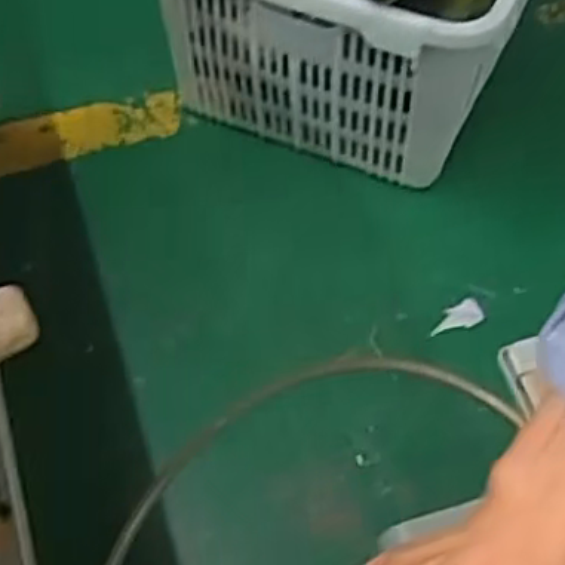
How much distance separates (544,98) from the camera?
1.498 metres

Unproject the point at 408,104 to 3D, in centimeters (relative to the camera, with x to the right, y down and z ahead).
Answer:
(15.1, -21.4, 114.5)

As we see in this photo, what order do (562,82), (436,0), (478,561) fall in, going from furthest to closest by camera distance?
(562,82)
(436,0)
(478,561)

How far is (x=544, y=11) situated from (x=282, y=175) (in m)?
0.470

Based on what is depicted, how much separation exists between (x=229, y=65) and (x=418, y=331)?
0.418 m

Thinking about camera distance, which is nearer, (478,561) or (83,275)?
(478,561)

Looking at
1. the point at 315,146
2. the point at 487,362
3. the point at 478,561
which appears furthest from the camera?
the point at 315,146

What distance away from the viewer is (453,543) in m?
0.391

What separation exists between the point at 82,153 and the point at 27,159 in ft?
0.255

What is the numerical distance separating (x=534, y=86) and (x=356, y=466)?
703mm

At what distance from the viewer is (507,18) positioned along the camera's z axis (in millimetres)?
1035

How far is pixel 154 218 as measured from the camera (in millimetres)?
1355

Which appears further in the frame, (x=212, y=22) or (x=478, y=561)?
(x=212, y=22)

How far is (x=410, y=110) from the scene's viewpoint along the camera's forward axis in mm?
1147

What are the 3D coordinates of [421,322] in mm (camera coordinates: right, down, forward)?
(171, 48, 1192)

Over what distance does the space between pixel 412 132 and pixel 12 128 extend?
22.88 inches

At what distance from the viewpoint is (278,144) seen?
1351mm

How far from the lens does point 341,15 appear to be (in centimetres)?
111.6

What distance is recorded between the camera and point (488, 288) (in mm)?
1241

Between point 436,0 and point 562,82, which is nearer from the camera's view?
point 436,0

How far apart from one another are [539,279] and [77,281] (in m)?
0.606

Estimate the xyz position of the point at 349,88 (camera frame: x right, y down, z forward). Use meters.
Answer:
(0.082, -0.238, 1.166)

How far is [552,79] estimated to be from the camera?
148.3 centimetres
